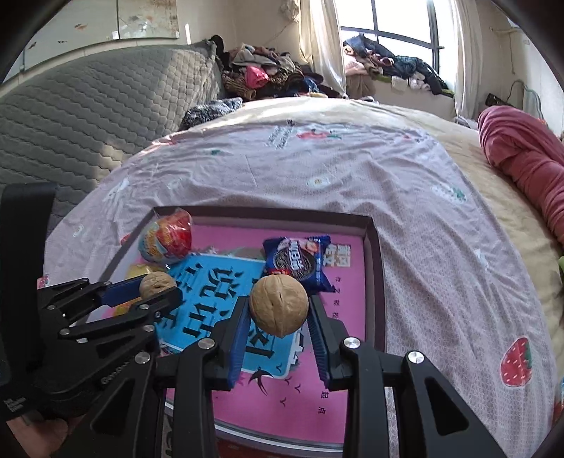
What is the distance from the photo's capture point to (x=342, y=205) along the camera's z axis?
0.272m

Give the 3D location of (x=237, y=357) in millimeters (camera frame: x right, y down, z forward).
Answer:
(-17, 44, 77)

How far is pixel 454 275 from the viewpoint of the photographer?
0.602 feet

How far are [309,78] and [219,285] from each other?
189.3 centimetres

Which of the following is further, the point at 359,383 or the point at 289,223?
the point at 289,223

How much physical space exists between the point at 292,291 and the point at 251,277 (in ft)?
0.369

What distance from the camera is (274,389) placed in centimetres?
14.0

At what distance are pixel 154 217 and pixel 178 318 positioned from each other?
17.3cm

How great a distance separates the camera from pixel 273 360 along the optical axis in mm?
158

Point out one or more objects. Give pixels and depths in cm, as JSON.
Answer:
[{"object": "box", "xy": [374, 268], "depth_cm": 19.2}, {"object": "cookie packet", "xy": [300, 262], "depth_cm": 19.2}]

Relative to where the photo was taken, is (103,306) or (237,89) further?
(237,89)

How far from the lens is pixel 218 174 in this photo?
0.375 meters

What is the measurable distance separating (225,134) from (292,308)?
60.8 cm

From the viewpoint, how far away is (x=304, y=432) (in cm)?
11.2

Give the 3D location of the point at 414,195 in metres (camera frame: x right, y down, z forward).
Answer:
(0.206, -0.078, 0.281)

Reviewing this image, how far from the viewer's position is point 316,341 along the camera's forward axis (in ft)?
0.291

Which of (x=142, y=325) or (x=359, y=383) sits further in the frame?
(x=142, y=325)

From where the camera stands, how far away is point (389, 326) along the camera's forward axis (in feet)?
0.543
